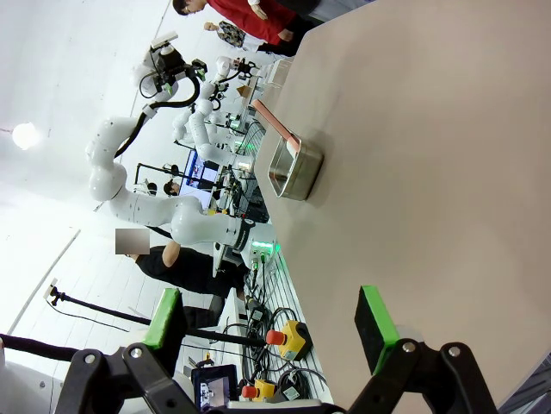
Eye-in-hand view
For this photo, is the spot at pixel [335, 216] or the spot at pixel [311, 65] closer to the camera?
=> spot at pixel [335, 216]
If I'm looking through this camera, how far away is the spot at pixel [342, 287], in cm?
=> 42.2
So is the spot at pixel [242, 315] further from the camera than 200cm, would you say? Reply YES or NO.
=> NO
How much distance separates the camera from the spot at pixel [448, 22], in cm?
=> 31.5
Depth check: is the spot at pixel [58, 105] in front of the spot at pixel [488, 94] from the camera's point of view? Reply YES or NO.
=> NO
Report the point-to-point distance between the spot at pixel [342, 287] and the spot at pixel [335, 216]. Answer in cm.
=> 12.6
